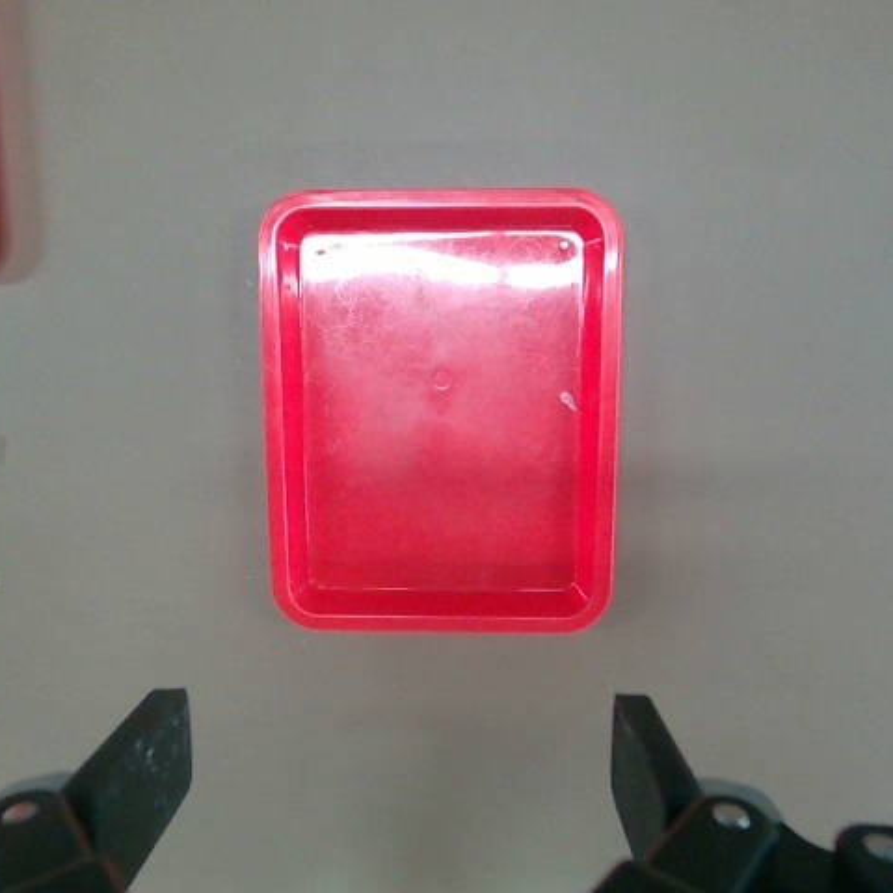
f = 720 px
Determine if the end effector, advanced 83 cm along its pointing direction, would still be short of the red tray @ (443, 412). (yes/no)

no

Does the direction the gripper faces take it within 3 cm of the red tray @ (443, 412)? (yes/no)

no

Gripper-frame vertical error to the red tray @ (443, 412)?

4.2 cm up

